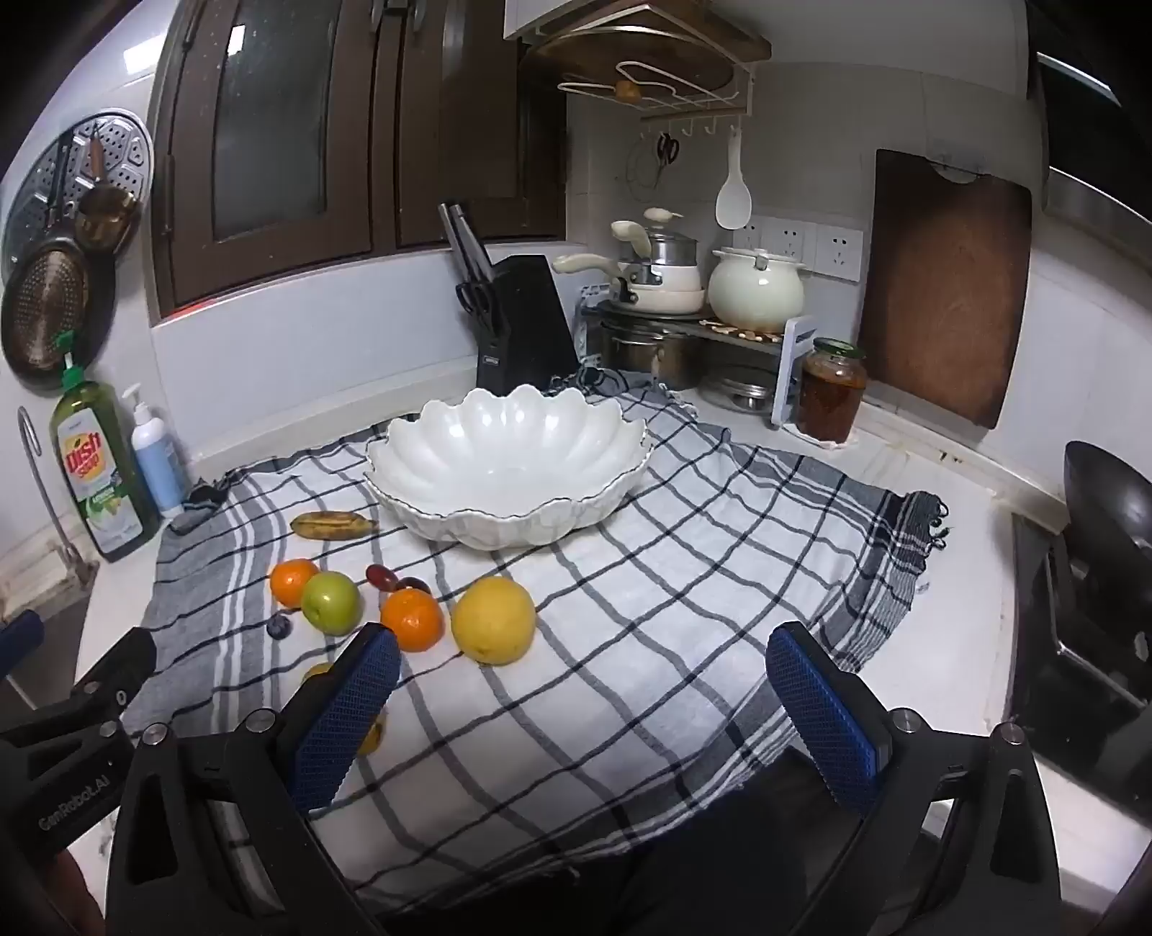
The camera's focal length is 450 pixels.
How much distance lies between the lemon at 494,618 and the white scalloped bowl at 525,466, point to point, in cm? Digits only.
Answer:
26.9
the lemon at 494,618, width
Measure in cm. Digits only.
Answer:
5.4
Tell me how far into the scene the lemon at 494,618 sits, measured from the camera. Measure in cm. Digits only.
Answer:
26.5
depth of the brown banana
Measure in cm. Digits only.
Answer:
38.1
